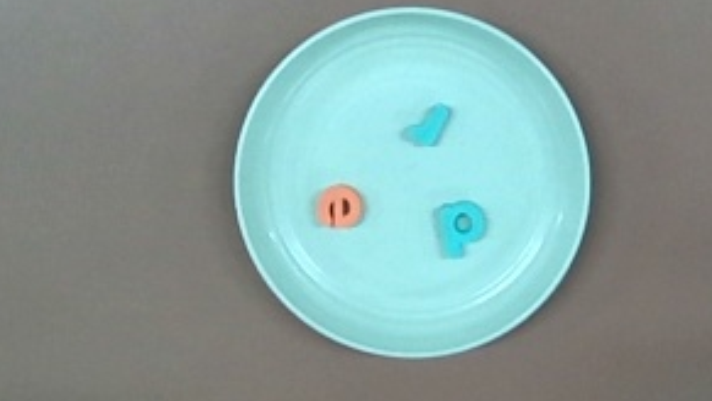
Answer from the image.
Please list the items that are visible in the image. Plate, three small letter-shaped pieces, grey-brown surface.
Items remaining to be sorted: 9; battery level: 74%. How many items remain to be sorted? There are 9 items remaining to be sorted.
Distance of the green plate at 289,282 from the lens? The green plate at 289,282 sits about 54.8 centimetres away.
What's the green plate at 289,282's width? Around 20.0 centimetres across.
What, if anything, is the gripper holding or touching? Nothing visible.
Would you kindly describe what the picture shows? The picture shows a round, light turquoise plate on a grey-brown surface, holding one orange and two blue letter-shaped pieces.
